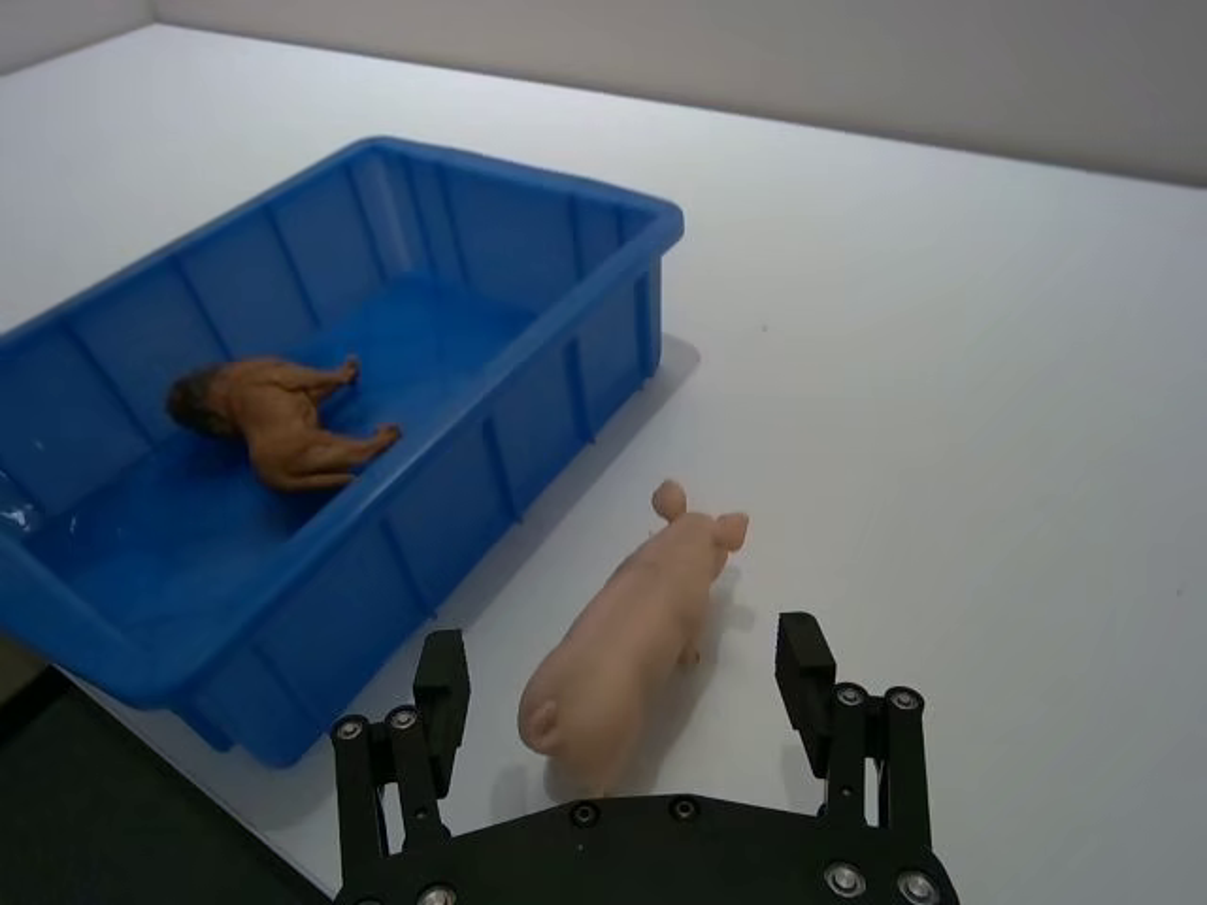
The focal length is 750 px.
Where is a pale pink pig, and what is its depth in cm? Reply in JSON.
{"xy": [632, 632], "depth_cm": 19.1}
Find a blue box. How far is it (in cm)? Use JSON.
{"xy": [536, 180], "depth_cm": 31.7}
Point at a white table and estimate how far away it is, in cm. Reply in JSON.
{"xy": [943, 378], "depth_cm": 31.5}
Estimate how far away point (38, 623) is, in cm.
17.6
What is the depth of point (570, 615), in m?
0.249
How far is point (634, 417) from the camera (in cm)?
31.5
